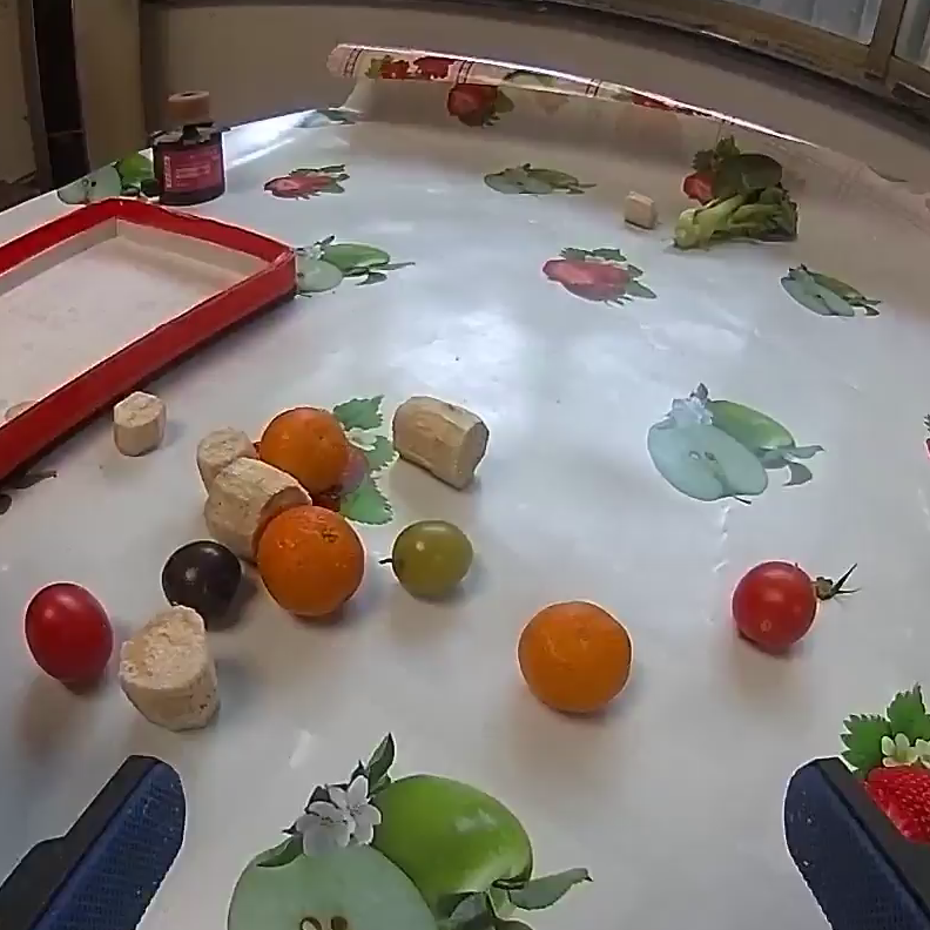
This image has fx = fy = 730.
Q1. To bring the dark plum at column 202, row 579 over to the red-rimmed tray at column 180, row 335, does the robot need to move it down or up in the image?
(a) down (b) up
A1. (b) up

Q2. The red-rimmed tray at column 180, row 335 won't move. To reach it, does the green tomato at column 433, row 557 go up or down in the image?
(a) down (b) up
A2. (b) up

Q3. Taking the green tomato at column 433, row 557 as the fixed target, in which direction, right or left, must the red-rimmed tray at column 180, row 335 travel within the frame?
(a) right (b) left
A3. (a) right

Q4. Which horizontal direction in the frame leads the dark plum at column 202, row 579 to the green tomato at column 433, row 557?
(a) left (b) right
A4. (b) right

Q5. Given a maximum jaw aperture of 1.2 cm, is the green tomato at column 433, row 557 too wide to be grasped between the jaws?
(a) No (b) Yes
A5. (b) Yes

